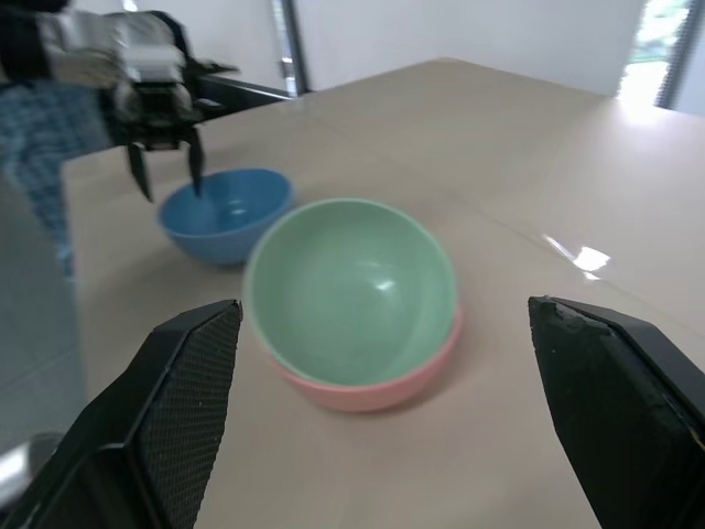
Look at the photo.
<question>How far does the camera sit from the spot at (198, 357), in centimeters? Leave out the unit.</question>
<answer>7.6</answer>
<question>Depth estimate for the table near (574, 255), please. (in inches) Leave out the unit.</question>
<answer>15.3</answer>
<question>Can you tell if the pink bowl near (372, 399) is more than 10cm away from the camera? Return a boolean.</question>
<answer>True</answer>
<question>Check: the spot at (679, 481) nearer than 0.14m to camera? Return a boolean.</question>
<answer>True</answer>
